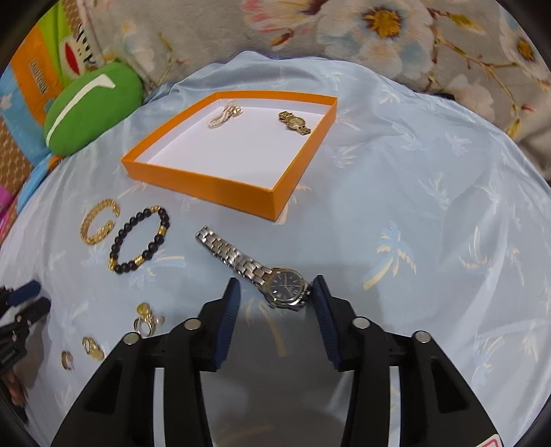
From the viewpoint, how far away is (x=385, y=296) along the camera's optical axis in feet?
0.386

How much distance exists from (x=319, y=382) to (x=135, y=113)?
21.68 inches

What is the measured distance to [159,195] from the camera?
7.50 inches

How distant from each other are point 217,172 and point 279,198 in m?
0.090

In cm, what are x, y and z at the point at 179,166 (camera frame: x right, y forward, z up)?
(-11.1, 21.9, 7.4)

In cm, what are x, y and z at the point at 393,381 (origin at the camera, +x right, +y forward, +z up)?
(6.5, 8.4, -8.4)

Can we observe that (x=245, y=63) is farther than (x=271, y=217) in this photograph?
Yes

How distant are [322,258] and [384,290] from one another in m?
0.047

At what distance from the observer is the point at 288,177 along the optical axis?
0.154 meters

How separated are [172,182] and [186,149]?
87 millimetres

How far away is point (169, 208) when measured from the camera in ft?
0.583

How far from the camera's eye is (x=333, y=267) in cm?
13.4

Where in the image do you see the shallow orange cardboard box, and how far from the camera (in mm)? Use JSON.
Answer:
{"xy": [206, 179], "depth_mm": 153}

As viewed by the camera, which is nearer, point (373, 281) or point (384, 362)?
point (384, 362)

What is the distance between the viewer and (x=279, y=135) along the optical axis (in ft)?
0.774

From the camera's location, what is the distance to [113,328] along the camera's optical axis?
11.0 centimetres

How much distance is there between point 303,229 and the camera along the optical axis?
6.06 inches

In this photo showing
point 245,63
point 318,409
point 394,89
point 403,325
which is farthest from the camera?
point 245,63
